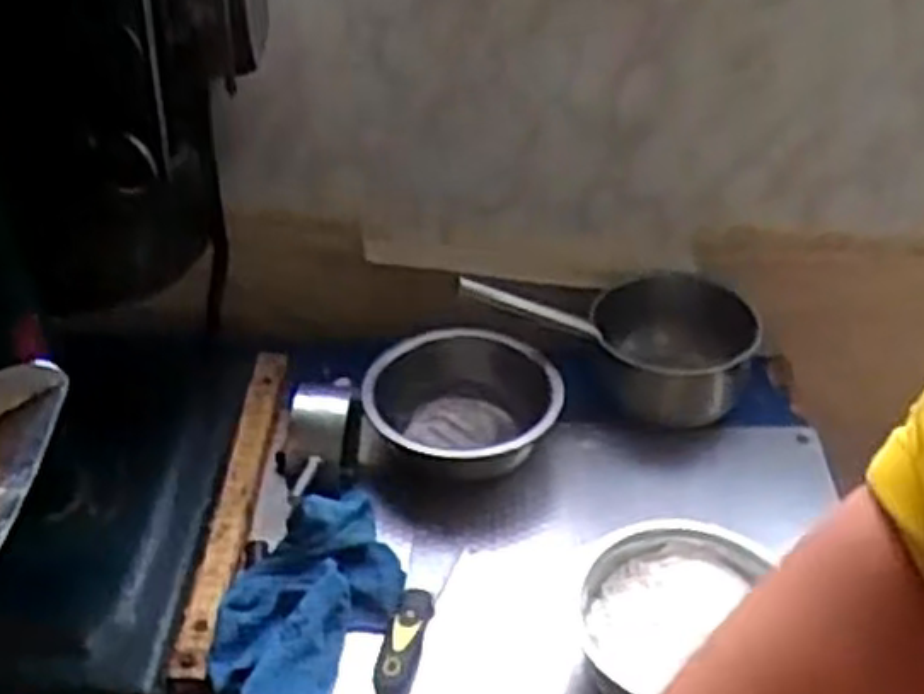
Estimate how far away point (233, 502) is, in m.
1.00
